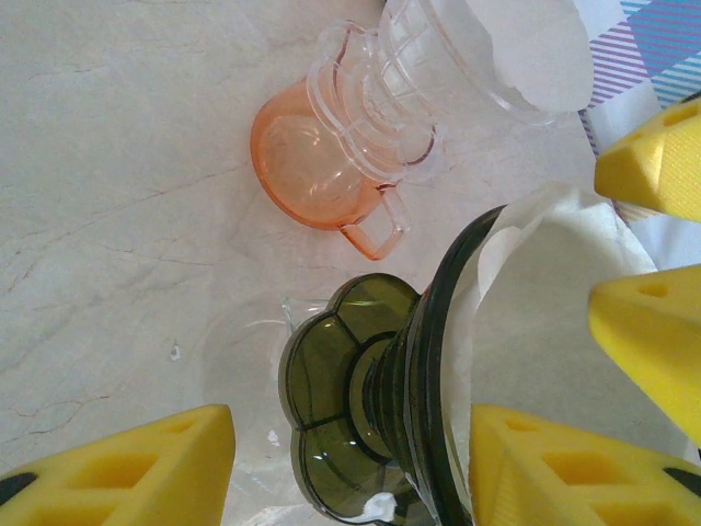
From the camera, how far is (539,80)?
0.523 feet

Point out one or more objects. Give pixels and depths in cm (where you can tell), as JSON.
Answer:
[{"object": "clear glass cup", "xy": [246, 362]}, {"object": "white coffee filter", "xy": [548, 285], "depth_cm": 13.1}, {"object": "orange cup", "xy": [301, 159], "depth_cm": 30.3}]

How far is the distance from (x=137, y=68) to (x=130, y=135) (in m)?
0.046

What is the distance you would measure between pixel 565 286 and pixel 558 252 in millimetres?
13

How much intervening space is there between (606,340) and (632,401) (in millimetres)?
47

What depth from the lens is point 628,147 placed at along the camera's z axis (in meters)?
0.146

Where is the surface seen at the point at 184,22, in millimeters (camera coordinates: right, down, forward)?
(-107, -163, 286)

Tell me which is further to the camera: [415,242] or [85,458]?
[415,242]

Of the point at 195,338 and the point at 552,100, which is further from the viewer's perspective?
the point at 195,338

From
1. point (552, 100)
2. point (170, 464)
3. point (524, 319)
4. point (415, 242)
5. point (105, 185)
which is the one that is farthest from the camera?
point (415, 242)

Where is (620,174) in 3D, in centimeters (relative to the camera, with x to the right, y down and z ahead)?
(9.9, -3.2, 15.2)

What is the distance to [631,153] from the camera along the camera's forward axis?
0.482 feet

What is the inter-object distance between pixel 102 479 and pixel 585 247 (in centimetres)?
12.8

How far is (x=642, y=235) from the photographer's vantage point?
23.86 inches

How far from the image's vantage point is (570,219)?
11.7 cm

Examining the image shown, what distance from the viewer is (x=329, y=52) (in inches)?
8.67

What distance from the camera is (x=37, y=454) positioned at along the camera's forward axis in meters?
0.192

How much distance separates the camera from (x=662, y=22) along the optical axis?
54.5 centimetres
